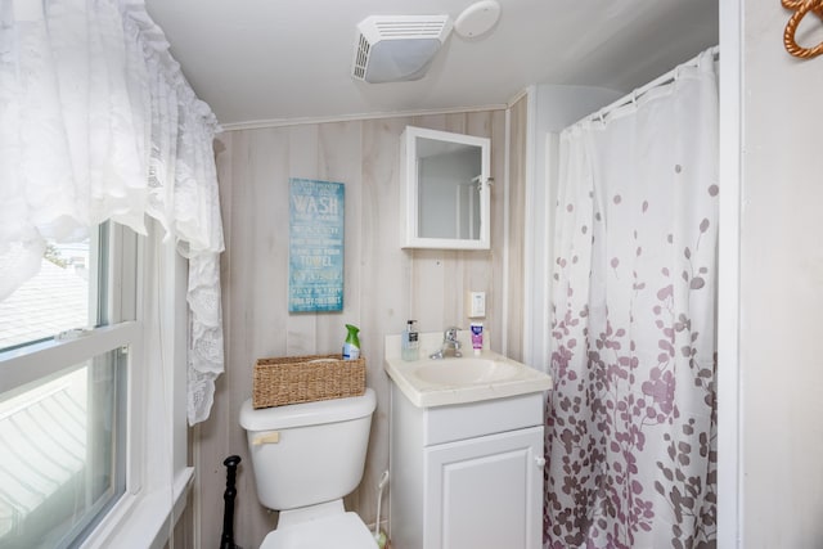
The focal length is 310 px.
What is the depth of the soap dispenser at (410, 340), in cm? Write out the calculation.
Endpoints: (410, 319), (410, 361)
Actual size ≈ 17.2 cm
Apparent size = 361 - 319 = 42 px
Depth = focal length × actual size / apparent size = 310 × 17.2 / 42 = 127.0 cm
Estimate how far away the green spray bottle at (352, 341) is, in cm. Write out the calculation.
Endpoints: (352, 324), (351, 360)
Actual size ≈ 13.7 cm
Apparent size = √((352 - 351)² + (360 - 324)²) = 36 px
Depth = focal length × actual size / apparent size = 310 × 13.7 / 36 = 118.0 cm
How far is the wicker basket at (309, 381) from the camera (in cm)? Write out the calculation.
Endpoints: (252, 384), (366, 376)
Actual size ≈ 40.1 cm
Apparent size = √((366 - 252)² + (384 - 376)²) = 114 px
Depth = focal length × actual size / apparent size = 310 × 40.1 / 114 = 109.0 cm
